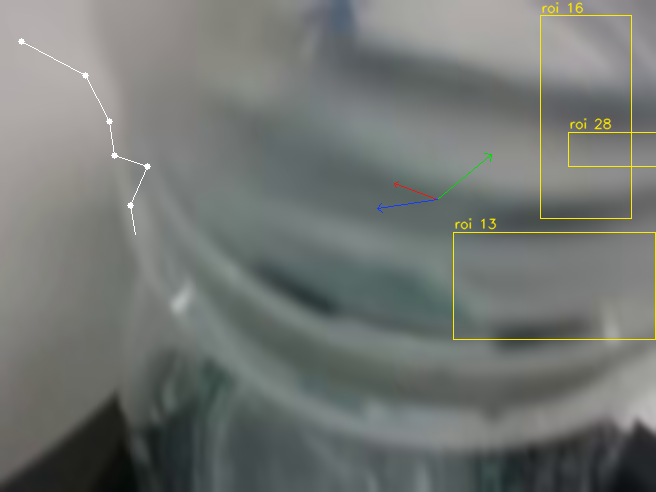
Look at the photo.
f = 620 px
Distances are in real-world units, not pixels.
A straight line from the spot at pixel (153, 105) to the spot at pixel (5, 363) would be 10.0 cm long.
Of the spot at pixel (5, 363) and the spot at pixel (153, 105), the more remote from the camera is the spot at pixel (153, 105).
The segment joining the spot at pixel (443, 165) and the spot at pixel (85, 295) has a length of 14.3 cm.
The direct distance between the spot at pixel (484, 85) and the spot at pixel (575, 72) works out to 4.9 cm.
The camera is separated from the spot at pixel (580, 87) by 28.0 cm.
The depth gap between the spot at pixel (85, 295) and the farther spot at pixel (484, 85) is 9.5 cm.
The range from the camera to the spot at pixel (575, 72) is 28.4 cm.
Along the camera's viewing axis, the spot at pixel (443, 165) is 24.9 cm out.
